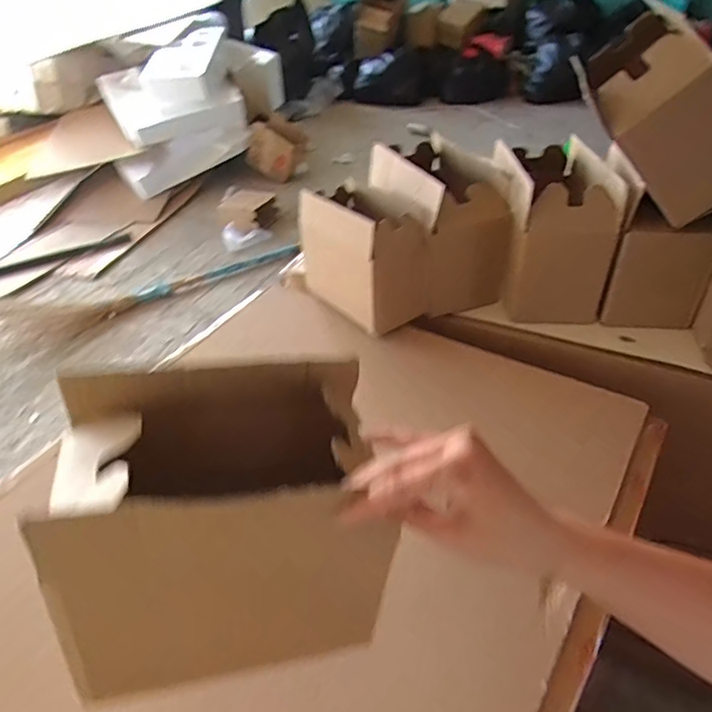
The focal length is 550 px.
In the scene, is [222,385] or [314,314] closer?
[222,385]

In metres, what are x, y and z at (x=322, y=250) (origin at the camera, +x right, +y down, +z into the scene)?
(-0.055, -0.176, 0.903)

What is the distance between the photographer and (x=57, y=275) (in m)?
2.577

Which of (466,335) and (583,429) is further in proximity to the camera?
(466,335)

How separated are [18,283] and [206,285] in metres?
0.882

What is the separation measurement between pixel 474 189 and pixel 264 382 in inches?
22.54

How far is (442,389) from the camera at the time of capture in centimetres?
81.9

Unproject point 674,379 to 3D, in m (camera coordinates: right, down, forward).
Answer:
(0.465, 0.034, 0.795)

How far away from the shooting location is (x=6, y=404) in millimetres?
1988

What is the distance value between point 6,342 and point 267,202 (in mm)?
1366

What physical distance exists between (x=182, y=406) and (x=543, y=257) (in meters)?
0.599

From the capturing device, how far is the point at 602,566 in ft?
1.063

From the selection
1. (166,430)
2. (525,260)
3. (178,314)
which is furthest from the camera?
(178,314)

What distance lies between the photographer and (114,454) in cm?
38.0

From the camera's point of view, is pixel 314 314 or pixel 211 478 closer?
pixel 211 478

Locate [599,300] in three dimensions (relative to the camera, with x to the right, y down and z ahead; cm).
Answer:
(37.5, -8.5, 83.8)

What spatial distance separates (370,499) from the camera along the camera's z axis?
317mm

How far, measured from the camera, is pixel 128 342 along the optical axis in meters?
2.262

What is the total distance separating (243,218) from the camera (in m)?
2.769

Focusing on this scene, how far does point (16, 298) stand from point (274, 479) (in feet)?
8.180

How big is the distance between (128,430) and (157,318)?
2.087 meters

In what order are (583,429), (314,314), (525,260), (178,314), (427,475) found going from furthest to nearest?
(178,314) > (314,314) > (525,260) > (583,429) > (427,475)

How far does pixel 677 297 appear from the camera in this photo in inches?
31.93
